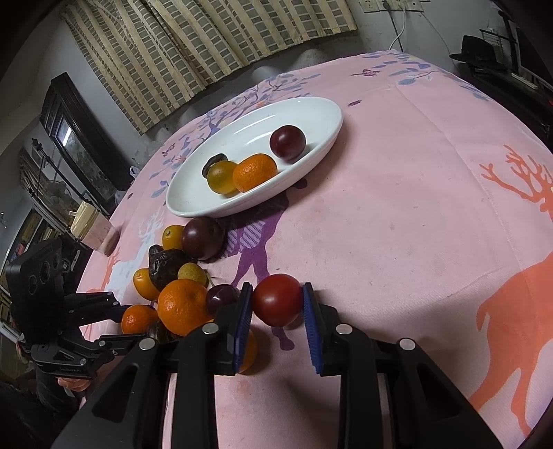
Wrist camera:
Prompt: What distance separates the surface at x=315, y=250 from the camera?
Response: 15.2 centimeters

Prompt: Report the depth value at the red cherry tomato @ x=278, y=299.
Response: 11.1 centimeters

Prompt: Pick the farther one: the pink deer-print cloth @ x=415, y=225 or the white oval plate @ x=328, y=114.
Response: the white oval plate

